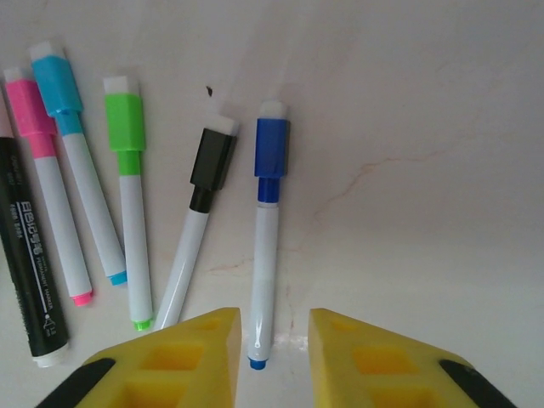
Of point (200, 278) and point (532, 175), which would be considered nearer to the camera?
point (532, 175)

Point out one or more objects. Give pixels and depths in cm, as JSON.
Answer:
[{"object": "blue pen", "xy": [265, 272], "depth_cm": 14.6}]

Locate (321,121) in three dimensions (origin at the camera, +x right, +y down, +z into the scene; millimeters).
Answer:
(21, -34, 136)

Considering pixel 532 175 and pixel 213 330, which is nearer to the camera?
pixel 213 330

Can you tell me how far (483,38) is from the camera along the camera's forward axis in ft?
0.400

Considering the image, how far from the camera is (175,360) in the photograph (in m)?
0.072

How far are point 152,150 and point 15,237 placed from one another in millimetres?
78

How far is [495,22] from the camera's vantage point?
0.121m

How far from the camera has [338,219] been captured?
0.139 meters

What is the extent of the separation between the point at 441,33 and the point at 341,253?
0.093 metres

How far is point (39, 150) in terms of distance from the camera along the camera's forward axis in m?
0.153

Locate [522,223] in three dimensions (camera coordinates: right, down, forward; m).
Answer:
(0.096, 0.008, 0.127)

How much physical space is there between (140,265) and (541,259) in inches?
6.52

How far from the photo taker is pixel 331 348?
2.68 inches

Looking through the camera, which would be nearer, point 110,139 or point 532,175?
point 532,175

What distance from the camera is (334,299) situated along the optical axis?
0.144 meters

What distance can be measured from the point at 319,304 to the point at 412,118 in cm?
8.6

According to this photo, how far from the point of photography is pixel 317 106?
136 millimetres
